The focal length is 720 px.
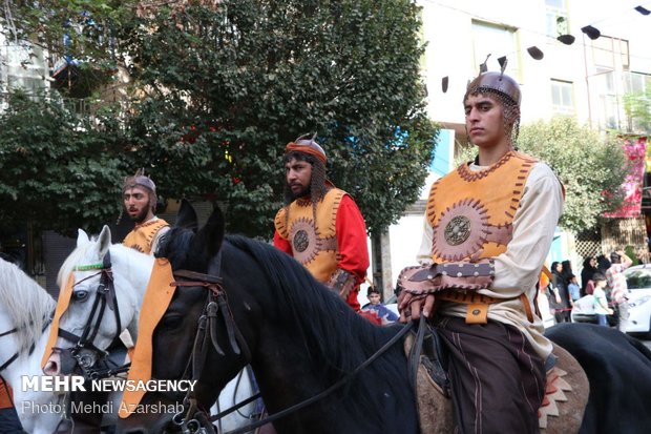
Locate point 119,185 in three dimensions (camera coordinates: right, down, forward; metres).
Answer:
(-3.41, -0.52, 11.89)

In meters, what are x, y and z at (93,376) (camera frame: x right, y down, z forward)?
(-1.50, 1.03, 4.65)

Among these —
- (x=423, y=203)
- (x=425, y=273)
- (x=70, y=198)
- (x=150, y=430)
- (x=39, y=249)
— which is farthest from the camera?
(x=423, y=203)

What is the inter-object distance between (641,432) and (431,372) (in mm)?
1389

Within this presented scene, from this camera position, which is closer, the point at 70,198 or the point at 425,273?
the point at 425,273

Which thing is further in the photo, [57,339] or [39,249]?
[39,249]

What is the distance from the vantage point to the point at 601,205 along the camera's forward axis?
2641cm

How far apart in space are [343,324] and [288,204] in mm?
2433

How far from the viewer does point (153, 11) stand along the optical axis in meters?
12.5

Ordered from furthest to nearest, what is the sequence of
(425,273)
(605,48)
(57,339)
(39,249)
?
(605,48) > (39,249) > (57,339) > (425,273)

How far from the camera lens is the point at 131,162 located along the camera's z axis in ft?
41.0

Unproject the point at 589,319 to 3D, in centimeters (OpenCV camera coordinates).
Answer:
(682, 266, 1858)

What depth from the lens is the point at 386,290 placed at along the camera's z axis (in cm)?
2212

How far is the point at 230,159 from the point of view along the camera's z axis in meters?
13.2

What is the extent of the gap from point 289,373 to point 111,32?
10.9 meters

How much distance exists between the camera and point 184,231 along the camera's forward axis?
2.95m

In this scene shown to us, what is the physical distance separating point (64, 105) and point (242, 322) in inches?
417

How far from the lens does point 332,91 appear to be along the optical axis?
508 inches

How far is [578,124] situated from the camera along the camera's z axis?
2691 cm

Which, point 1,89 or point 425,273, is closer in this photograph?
point 425,273

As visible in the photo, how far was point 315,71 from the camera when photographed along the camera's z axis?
1262 centimetres

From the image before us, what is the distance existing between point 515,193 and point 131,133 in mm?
10185

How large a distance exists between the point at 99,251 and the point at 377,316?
200cm
